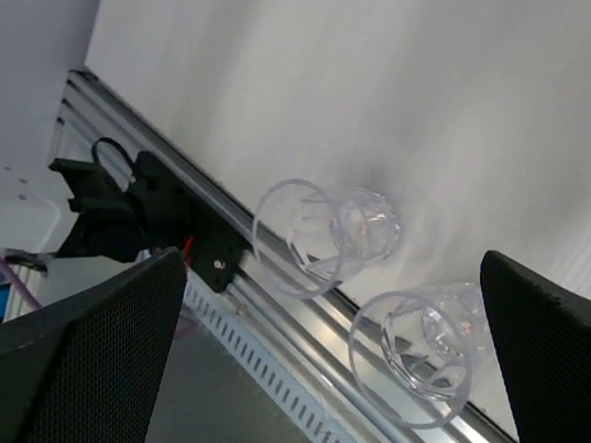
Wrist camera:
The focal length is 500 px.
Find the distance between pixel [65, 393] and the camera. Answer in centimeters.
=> 9.0 centimeters
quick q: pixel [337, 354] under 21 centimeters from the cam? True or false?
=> false
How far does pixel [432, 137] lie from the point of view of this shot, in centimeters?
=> 36.8 centimeters
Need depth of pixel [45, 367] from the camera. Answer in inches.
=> 3.3 inches
